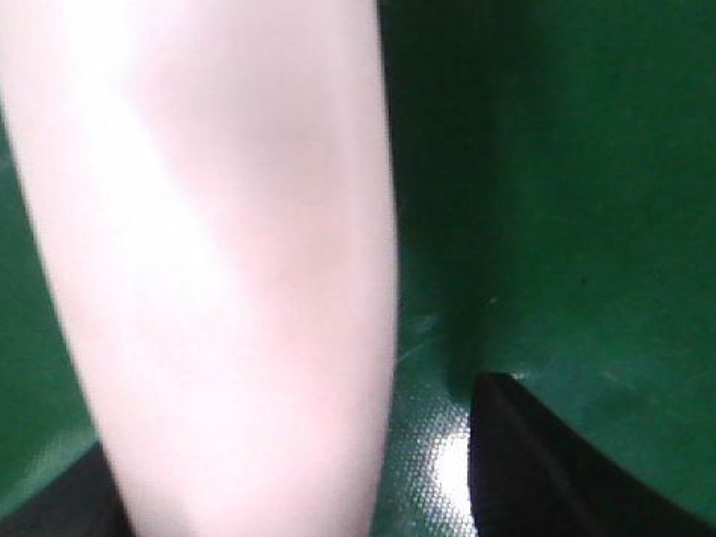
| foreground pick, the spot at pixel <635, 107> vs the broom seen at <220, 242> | The broom seen at <220, 242>. |
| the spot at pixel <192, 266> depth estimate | 7 centimeters. |
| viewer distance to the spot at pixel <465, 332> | 14 centimeters. |
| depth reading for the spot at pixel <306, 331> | 8 centimeters. |
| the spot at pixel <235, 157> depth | 7 centimeters. |
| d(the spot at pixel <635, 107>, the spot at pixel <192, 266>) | 9 centimeters. |
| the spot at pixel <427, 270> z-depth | 14 centimeters. |
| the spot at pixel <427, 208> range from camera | 13 centimeters. |
